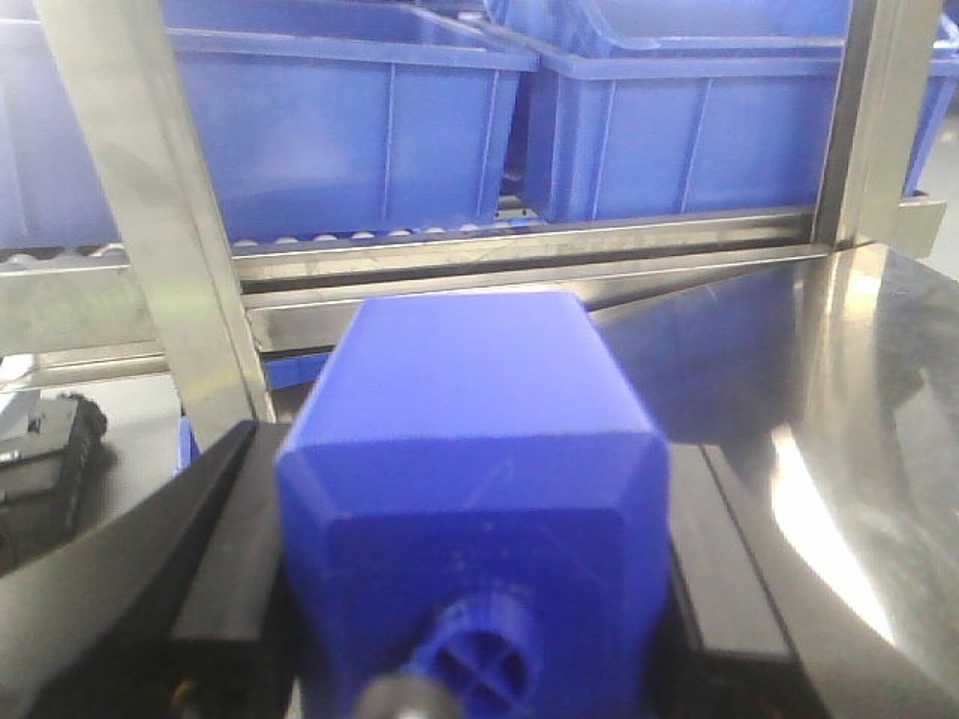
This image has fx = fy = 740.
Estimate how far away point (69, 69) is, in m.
0.437
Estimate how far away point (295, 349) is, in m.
0.613
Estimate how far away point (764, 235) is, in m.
0.749
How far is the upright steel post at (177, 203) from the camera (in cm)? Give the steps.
Real size ≈ 6.6 cm
Opposite edges: (116, 226), (213, 190)
Size in the image = √((213 - 116)² + (226 - 190)²) = 103 px
Distance from the camera = focal length · real size / size in the image = 740 · 6.6 / 103 = 47.4 cm
